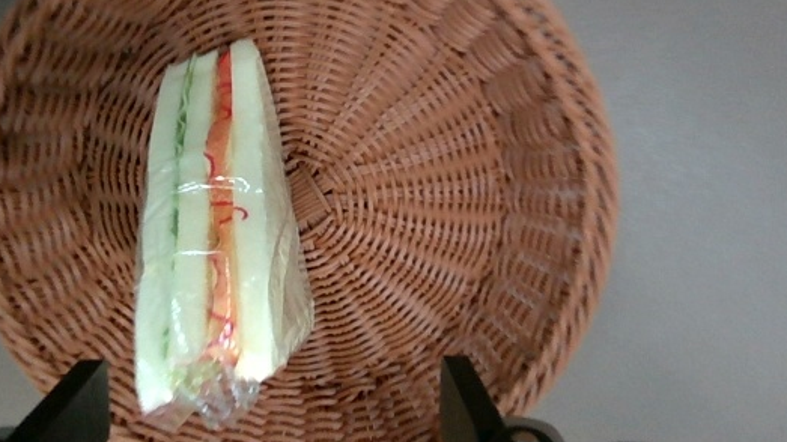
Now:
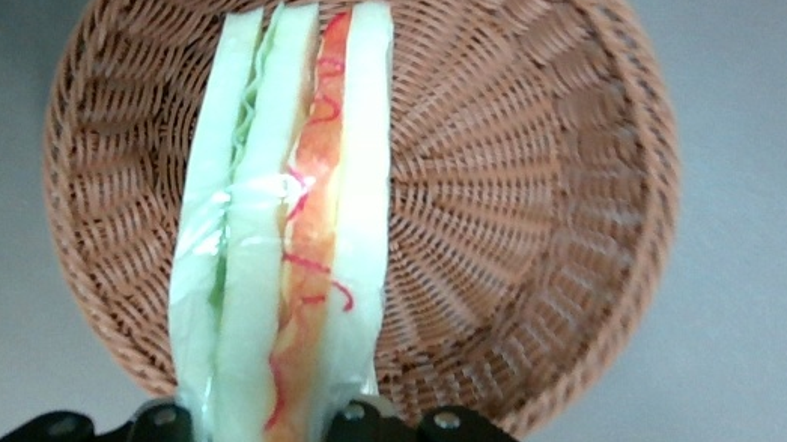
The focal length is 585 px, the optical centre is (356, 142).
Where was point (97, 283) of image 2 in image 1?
[40, 346]
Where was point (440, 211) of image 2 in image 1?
[384, 216]
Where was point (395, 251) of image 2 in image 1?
[346, 264]
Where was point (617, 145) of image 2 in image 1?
[547, 122]
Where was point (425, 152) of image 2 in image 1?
[358, 159]
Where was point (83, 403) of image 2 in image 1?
out of view
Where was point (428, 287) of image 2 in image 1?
[386, 295]
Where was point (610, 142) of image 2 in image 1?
[540, 120]
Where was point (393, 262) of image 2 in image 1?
[346, 275]
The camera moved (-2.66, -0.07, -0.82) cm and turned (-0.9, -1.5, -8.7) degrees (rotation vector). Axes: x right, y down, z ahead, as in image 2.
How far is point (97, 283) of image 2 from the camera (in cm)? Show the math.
Same point in image 1: (40, 346)
Lens distortion: small
Without the rotation = (40, 346) rotated by (0.9, 1.5, 8.7) degrees = (35, 285)
Parallax in x = 35 - 97 = -62 px
Pixels from centre = 35 - 356 = -321 px
Depth = (focal length × move right - pixels from centre × move ahead) / parallax = (585 × (-2.66) - (-321) × (-0.82)) / (-62) = (-1556.1 - 263.22) / (-62) = -1819.32 / (-62) = 29.3 cm
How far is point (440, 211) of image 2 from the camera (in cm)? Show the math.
Same point in image 1: (384, 216)
Lens distortion: small
Without the rotation = (384, 216) rotated by (0.9, 1.5, 8.7) degrees = (388, 211)
Parallax in x = 388 - 440 = -52 px
Pixels from centre = 388 - 356 = 32 px
Depth = (focal length × move right - pixels from centre × move ahead) / parallax = (585 × (-2.66) - 32 × (-0.82)) / (-52) = (-1556.1 - (-26.24)) / (-52) = -1529.86 / (-52) = 29.4 cm
